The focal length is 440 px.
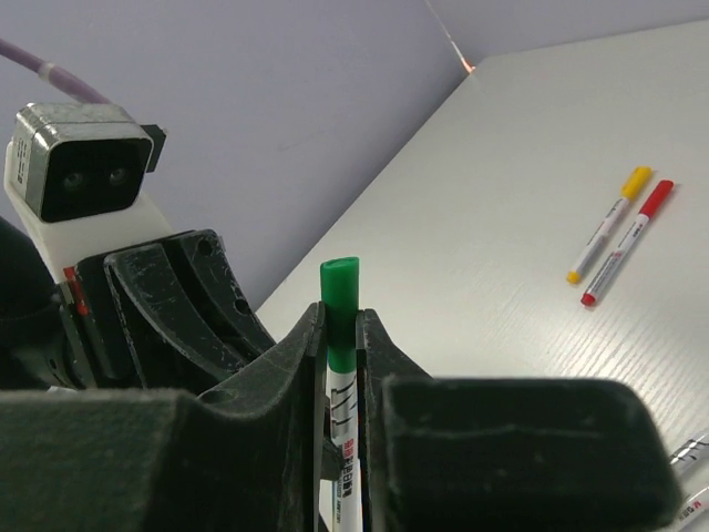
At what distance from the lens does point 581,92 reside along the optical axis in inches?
22.41

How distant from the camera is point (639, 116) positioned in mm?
476

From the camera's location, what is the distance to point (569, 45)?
2.165 feet

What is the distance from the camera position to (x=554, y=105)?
1.926 ft

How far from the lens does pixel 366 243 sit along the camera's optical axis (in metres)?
0.67

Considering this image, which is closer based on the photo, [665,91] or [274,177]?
[665,91]

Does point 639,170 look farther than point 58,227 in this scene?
Yes

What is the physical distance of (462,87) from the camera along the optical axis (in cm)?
80.2

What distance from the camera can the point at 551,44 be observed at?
0.69m

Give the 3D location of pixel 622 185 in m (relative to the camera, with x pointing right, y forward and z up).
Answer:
(0.260, 0.432, 0.077)

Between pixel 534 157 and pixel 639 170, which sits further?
pixel 534 157

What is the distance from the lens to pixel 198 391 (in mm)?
177

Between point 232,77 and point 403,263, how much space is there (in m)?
0.41

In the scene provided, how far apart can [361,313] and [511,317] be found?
0.32 metres

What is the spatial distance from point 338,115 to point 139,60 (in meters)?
0.32

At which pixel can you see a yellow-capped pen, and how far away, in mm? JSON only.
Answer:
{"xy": [607, 221], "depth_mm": 405}

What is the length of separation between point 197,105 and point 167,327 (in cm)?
59.4

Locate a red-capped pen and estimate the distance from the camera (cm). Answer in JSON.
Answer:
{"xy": [626, 245], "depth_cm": 38.0}

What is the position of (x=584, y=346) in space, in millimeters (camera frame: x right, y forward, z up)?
(181, 354, -68)
